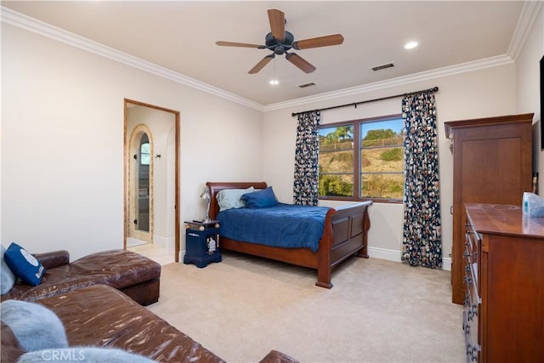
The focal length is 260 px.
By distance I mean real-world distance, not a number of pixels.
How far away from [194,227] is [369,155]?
10.3ft

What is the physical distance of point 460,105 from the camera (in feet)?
12.0

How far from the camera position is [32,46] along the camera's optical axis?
2.69 m

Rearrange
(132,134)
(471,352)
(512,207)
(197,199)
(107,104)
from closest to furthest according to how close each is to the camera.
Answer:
(471,352)
(512,207)
(107,104)
(197,199)
(132,134)

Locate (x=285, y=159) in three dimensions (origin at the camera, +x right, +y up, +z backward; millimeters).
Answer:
(273, 458, -5402)

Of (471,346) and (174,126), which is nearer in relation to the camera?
(471,346)

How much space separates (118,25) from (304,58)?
7.08 ft

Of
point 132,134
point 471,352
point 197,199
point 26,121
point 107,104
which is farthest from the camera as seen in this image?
point 132,134

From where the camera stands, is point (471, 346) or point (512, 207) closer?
point (471, 346)

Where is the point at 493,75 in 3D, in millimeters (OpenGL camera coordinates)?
(2921, 1402, -3439)

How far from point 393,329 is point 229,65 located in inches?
143

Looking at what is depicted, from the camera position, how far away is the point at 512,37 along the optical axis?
9.52ft

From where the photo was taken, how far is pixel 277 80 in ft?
13.8

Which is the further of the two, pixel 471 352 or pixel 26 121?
pixel 26 121

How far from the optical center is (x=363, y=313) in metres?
2.51

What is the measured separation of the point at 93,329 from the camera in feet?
4.64

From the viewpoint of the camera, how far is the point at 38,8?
8.08 feet

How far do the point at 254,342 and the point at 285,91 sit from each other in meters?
3.98

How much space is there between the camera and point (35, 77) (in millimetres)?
2701

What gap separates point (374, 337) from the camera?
212 centimetres

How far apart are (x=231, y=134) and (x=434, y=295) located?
398cm

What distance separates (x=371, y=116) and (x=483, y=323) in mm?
3755

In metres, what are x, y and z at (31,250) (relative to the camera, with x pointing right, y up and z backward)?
(-2.47, -0.71, -2.67)
